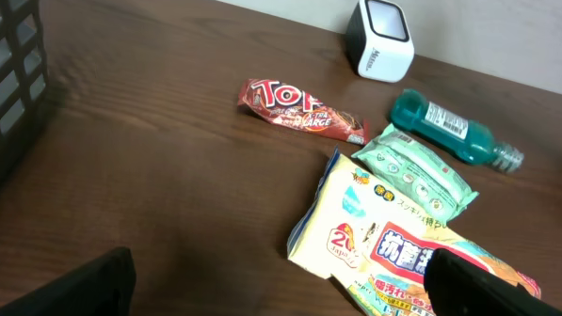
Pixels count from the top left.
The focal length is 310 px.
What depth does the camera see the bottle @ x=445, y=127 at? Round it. Around 40 cm.
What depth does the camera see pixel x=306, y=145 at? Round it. Around 34 cm.
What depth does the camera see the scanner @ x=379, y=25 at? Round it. Around 46 cm.
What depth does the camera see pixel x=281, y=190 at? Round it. Around 29 cm.
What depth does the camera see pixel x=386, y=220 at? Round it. Around 25 cm.
